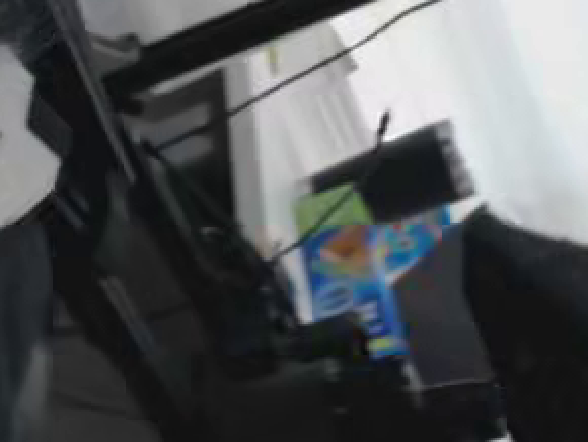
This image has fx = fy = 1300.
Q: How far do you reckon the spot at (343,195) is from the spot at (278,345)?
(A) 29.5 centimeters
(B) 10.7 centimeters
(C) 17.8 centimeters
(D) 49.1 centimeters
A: D
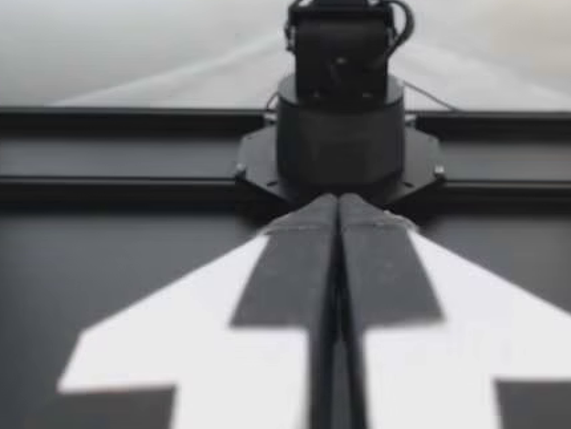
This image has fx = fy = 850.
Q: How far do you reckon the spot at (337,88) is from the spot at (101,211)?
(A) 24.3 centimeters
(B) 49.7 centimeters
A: A
